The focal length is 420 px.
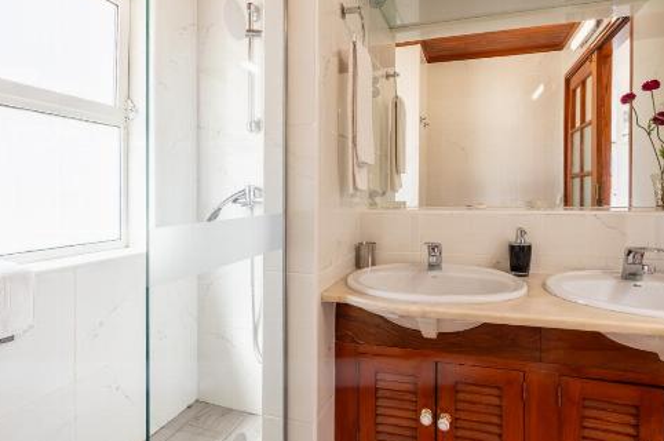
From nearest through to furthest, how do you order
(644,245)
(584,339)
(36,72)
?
(584,339) → (644,245) → (36,72)

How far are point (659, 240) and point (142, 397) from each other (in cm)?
210

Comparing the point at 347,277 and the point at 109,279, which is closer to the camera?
the point at 347,277

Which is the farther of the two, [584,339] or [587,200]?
[587,200]

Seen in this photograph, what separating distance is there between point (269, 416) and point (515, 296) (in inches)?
31.1

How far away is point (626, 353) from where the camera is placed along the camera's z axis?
105cm

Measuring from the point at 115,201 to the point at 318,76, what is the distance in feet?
3.83

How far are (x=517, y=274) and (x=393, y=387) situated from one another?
0.55m

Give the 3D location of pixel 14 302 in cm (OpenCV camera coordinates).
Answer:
(-95, 24, 133)

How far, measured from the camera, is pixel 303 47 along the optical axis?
1230mm

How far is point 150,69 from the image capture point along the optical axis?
2.30ft

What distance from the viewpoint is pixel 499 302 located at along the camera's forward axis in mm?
1103

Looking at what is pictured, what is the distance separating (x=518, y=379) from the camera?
1.15 meters

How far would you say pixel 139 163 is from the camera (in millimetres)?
1839

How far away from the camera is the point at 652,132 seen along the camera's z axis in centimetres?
145

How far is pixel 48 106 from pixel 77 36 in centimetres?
34

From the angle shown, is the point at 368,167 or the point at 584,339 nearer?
the point at 584,339

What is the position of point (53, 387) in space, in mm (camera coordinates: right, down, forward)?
(-951, 568, 1536)

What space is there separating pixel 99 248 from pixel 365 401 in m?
1.26

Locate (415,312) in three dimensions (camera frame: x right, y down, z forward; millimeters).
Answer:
(220, 234, 1090)

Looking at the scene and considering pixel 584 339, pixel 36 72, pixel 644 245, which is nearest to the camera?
pixel 584 339

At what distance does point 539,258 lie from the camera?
144 cm

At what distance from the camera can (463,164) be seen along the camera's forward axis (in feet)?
5.44
